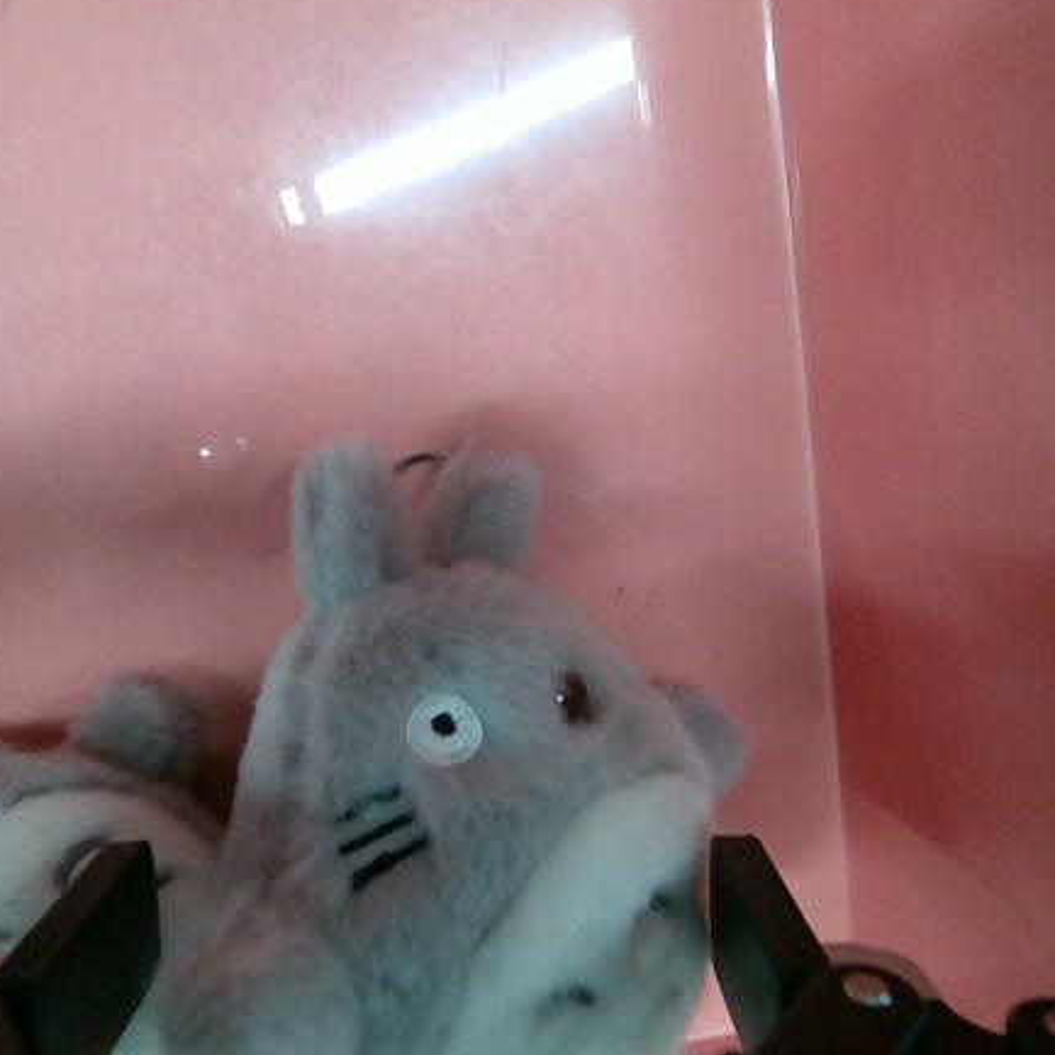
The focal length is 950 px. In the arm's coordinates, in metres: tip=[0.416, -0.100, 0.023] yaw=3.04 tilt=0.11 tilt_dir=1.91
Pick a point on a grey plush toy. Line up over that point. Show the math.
Grey plush toy: at (454, 875)
Going straight down, the gripper lands at: (433, 856)
Gap right in the picture: about 0.004 m
Gap up in the picture: about 0.019 m (measured parallel to the ground, though from here the point appears below the landing spot)
Picture right, in the arm's axes = (cos(yaw), sin(yaw)) = (cos(3.04), sin(3.04)) = (-0.995, 0.101)
Picture up, in the arm's axes = (-sin(yaw), cos(yaw)) = (-0.101, -0.995)
Move = gap right * picture right + gap up * picture up = 0.004 * (-0.995, 0.101) + 0.019 * (-0.101, -0.995) = (-0.006, -0.019) m
Target = tip + move = (0.416, -0.100) + (-0.006, -0.019) = (0.410, -0.119) m
Length of the move = sqrt((-0.006)^2 + (-0.019)^2) = 0.01992 m
Lined up to begin with (within 0.02 m)? 0.01992 < 0.02, so yes
